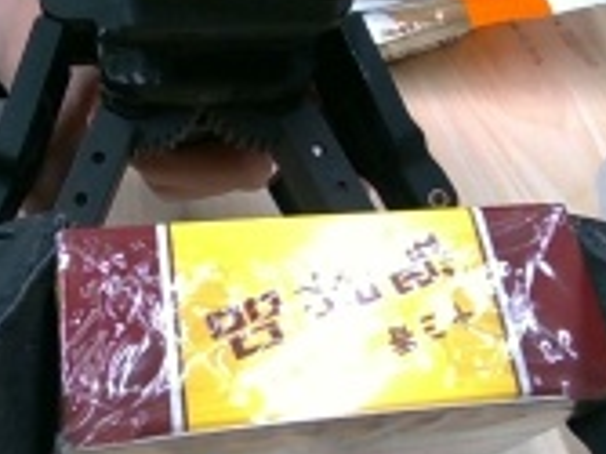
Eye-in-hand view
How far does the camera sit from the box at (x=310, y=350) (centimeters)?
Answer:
Estimated at 8.0 centimeters.
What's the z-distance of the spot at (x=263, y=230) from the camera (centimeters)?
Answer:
It's 8.6 centimeters away.
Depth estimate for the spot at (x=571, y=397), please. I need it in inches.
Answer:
Maybe 3.3 inches.
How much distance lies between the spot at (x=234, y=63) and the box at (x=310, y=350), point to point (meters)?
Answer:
0.112 meters or so.
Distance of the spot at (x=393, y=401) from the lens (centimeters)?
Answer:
Estimated at 7.9 centimeters.
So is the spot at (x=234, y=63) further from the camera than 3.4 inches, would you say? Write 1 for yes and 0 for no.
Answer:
1
